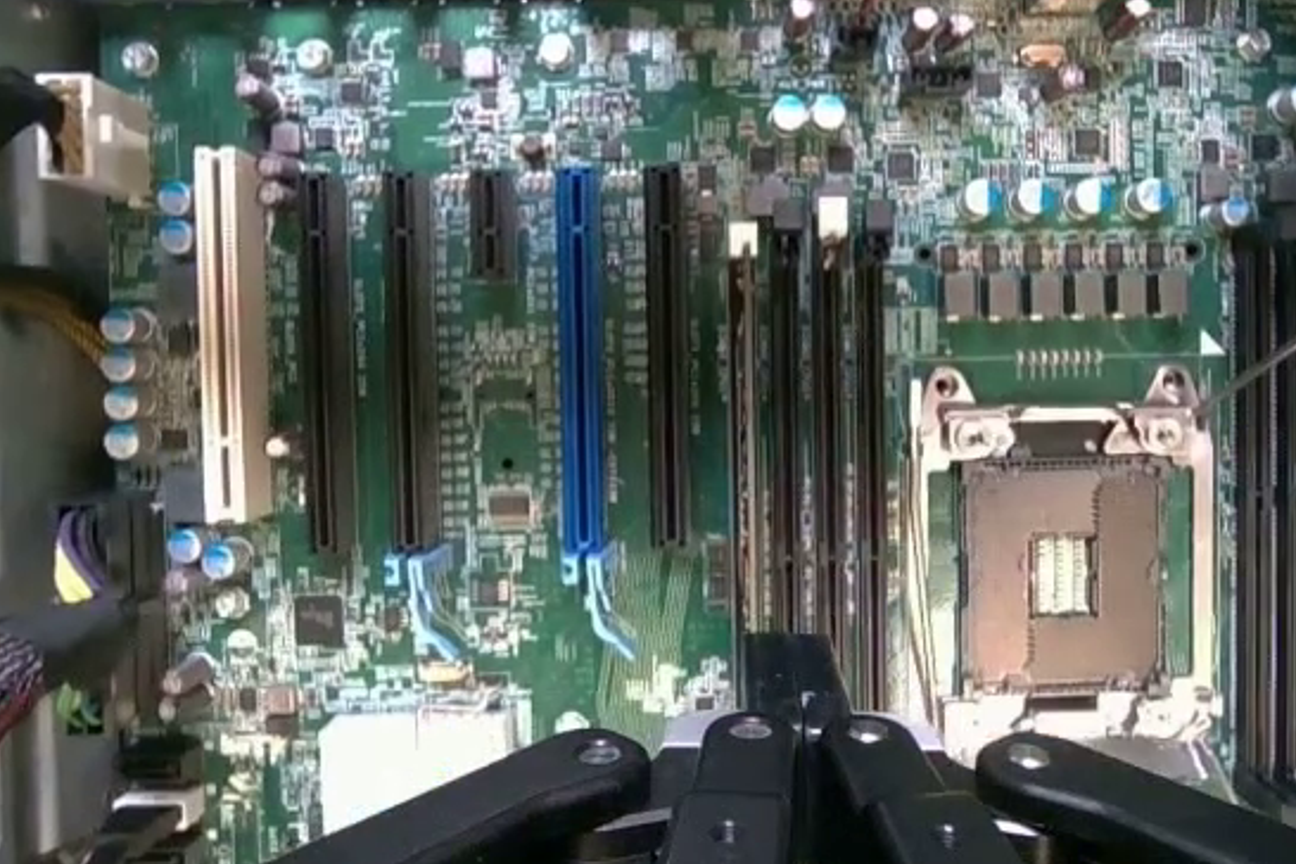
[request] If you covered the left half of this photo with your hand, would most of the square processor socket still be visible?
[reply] Yes
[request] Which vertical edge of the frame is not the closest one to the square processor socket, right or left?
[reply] Left
